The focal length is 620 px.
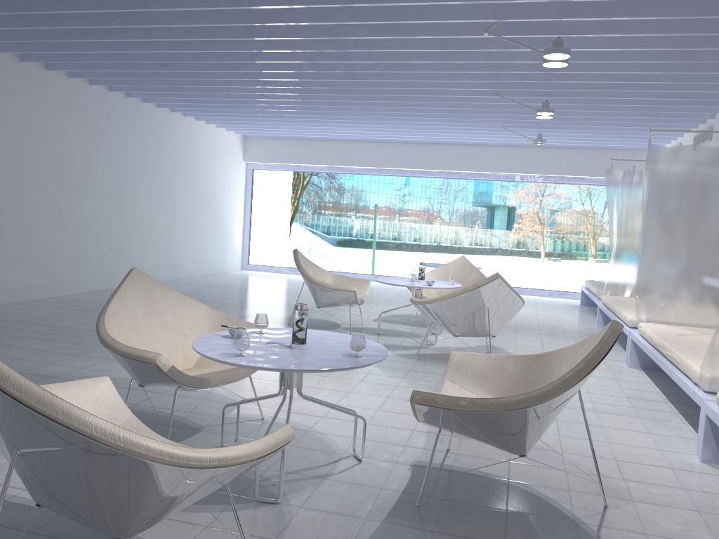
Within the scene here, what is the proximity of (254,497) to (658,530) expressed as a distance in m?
1.53

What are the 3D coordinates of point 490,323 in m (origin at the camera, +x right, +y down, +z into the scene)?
(1.03, 0.43, 4.92)

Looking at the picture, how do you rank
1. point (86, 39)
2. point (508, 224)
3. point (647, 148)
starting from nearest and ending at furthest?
point (86, 39) → point (647, 148) → point (508, 224)

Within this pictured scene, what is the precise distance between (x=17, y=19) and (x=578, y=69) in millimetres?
4654

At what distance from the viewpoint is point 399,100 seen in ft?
23.3

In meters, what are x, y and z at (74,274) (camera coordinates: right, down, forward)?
(-3.35, 0.05, 7.32)

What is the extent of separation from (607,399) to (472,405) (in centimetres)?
234

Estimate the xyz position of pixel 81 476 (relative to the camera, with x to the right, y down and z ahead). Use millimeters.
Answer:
(-670, 497, 1497)

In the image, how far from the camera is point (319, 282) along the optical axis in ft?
18.9

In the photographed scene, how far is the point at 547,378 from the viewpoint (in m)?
2.77

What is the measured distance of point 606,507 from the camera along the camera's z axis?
250cm

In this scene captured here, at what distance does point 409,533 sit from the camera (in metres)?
2.19

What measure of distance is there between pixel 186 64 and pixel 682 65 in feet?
14.8

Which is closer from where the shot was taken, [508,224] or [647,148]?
[647,148]

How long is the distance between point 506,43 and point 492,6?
2.31 ft

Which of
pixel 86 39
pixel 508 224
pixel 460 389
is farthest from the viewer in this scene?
pixel 508 224

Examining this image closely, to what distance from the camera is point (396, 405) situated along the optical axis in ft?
12.2

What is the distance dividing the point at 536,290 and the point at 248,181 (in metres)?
5.52

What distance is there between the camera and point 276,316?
6.67 m

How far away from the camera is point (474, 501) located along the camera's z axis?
2480 millimetres

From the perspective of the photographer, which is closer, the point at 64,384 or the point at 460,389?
the point at 64,384

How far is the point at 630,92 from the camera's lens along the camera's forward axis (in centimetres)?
617
